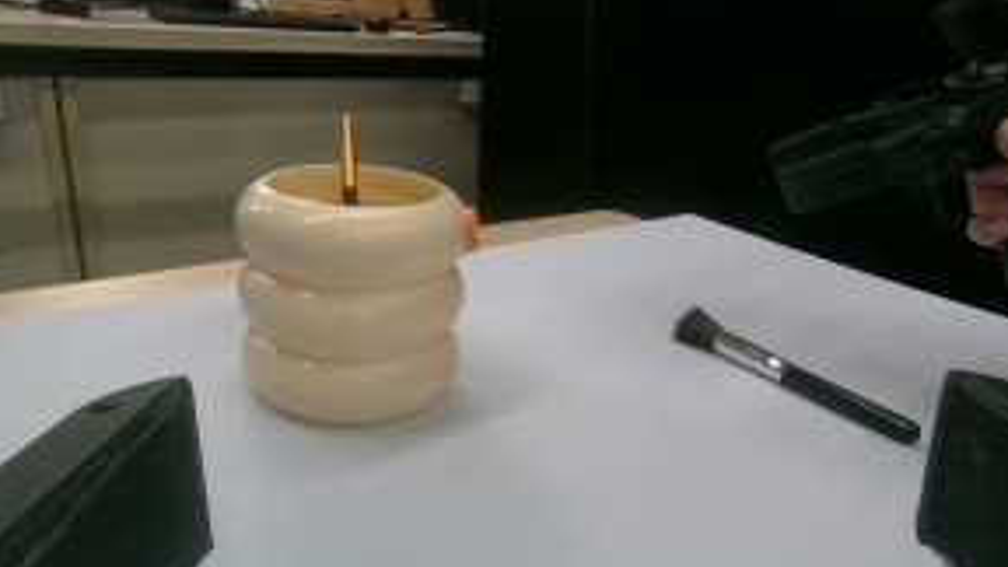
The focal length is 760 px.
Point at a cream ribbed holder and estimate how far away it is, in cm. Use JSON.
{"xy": [348, 274], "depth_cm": 30.5}
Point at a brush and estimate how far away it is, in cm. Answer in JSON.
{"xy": [701, 330], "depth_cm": 45.1}
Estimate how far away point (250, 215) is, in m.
0.313
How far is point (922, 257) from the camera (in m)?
1.156
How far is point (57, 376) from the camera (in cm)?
35.9
